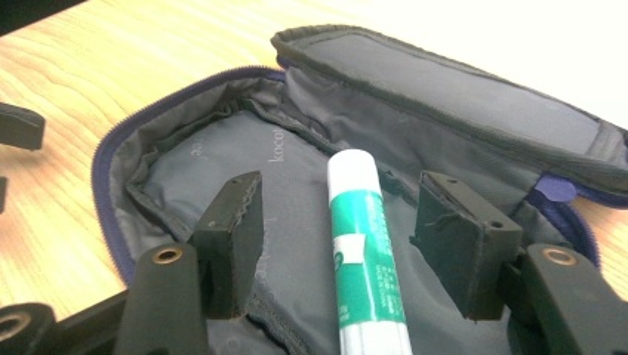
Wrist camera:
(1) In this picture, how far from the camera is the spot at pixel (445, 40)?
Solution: Close to 27.0 centimeters.
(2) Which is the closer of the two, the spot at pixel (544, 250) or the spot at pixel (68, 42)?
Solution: It's the spot at pixel (544, 250).
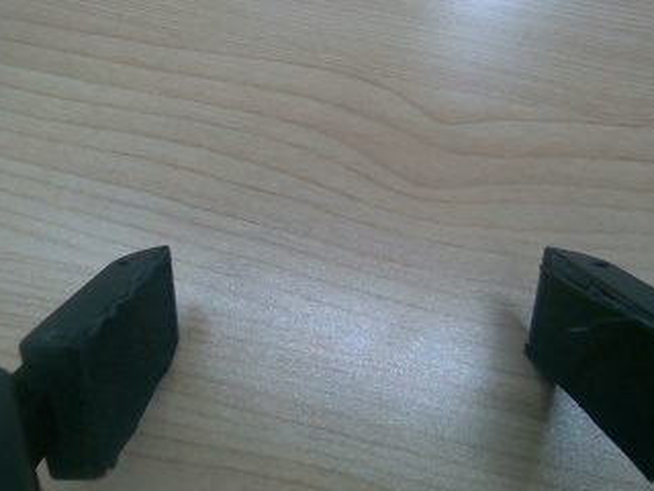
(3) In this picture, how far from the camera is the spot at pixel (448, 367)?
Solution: Close to 10.1 centimeters.
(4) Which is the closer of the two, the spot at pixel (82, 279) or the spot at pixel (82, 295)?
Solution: It's the spot at pixel (82, 295).
